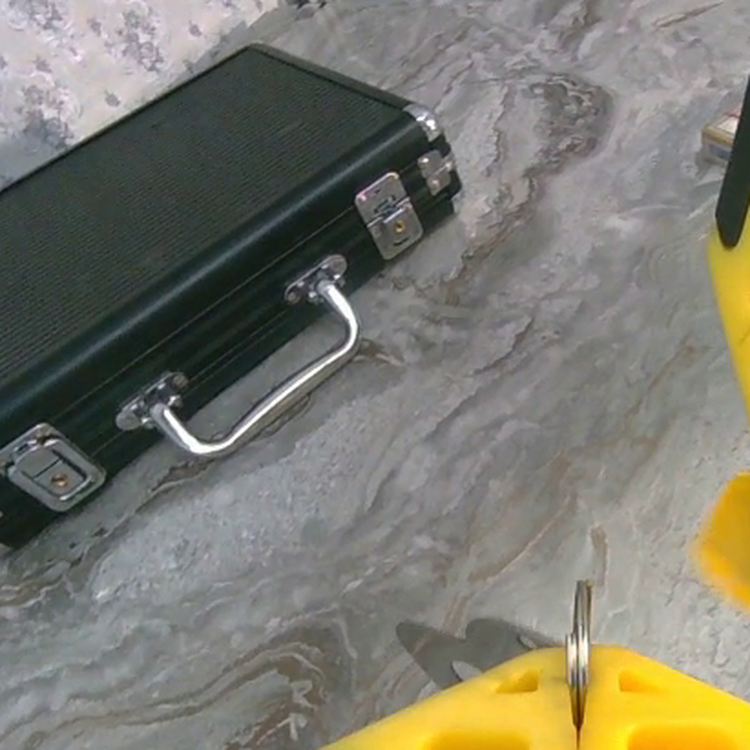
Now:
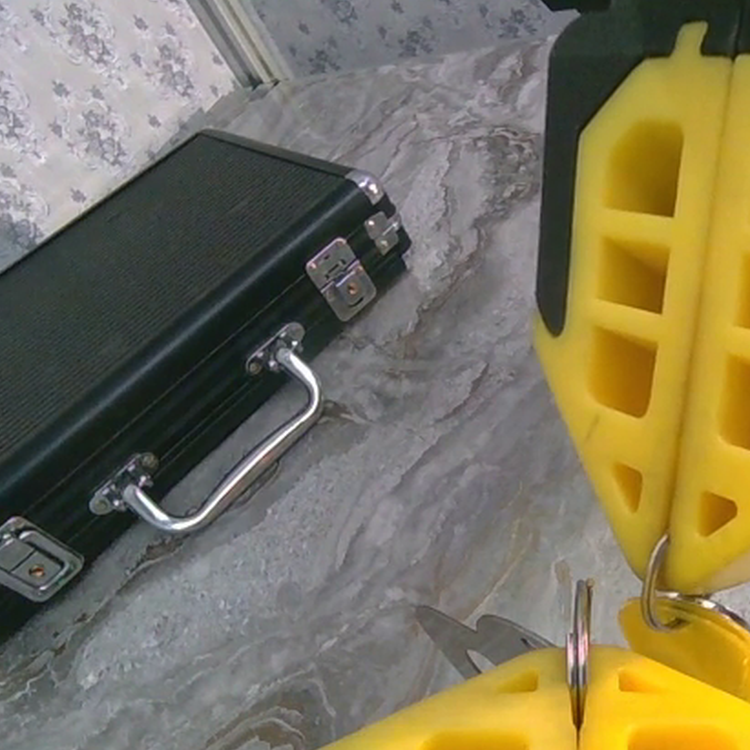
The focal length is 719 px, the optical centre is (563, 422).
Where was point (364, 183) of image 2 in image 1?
[422, 118]
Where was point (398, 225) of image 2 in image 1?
[451, 166]
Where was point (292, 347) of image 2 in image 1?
[334, 280]
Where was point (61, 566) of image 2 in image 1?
[83, 478]
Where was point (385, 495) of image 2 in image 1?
[419, 441]
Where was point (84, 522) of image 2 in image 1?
[109, 436]
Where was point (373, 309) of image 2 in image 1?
[416, 250]
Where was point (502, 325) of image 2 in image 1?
[550, 281]
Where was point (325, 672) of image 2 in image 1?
[348, 613]
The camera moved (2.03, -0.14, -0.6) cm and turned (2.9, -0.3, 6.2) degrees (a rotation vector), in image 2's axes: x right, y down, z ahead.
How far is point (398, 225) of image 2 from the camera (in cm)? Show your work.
In image 1: (451, 166)
Lens distortion: small
Corrected for the turn = (451, 166) rotated by (-2.9, 0.3, -6.2) degrees = (432, 220)
Parallax in x = 432 − 398 = 34 px
Pixels from centre = 432 − 563 = -131 px
Depth = (focal length × move right − pixels from centre × move ahead) ÷ parallax = (719 × 2.03 − (-131) × (-0.6)) ÷ 34 = (1459.57 − 78.6) ÷ 34 = 1380.97 ÷ 34 = 40.6 cm
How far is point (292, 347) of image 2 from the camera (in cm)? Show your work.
In image 1: (334, 280)
Lens distortion: small
Corrected for the turn = (334, 280) rotated by (-2.9, 0.3, -6.2) degrees = (328, 343)
Parallax in x = 328 − 292 = 36 px
Pixels from centre = 328 − 563 = -235 px
Depth = (focal length × move right − pixels from centre × move ahead) ÷ parallax = (719 × 2.03 − (-235) × (-0.6)) ÷ 36 = (1459.57 − 141) ÷ 36 = 1318.57 ÷ 36 = 36.6 cm
